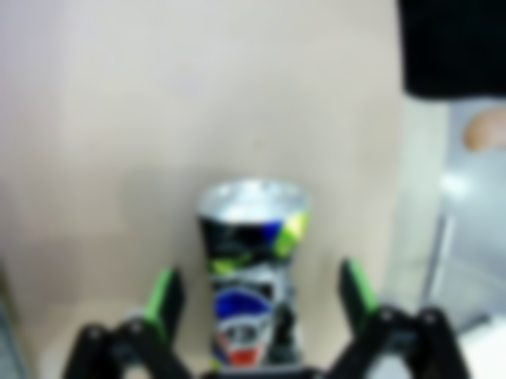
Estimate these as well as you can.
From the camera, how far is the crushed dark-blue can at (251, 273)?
11.3 cm
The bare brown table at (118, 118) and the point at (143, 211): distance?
4.9 cm
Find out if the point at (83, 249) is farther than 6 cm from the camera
yep
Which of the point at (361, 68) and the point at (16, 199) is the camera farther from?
the point at (361, 68)
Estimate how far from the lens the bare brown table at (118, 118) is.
13.2 cm
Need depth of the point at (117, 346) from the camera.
8.6 cm
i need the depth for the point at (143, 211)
14.3 cm
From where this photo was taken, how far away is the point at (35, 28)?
10.9 cm
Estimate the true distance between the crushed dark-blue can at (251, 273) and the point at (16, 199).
13.6 cm
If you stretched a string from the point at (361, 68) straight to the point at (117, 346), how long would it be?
18.8 cm
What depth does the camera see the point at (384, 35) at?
15.6 cm
